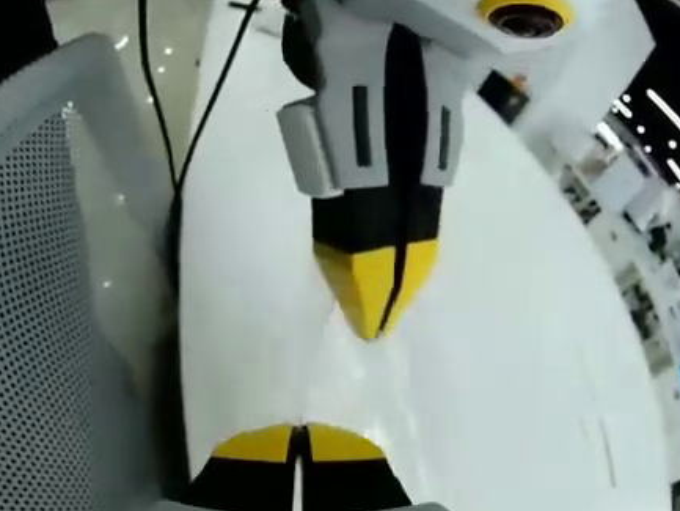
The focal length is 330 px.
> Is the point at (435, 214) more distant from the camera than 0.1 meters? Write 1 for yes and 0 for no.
1
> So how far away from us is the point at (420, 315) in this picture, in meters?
Around 0.311 meters.
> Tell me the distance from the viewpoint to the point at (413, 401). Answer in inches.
The camera is 9.9 inches from the point at (413, 401).
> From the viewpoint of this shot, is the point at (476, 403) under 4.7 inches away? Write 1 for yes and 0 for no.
0
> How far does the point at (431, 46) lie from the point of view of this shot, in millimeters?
The depth is 99 millimeters.
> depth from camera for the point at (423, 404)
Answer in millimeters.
About 254 millimeters.
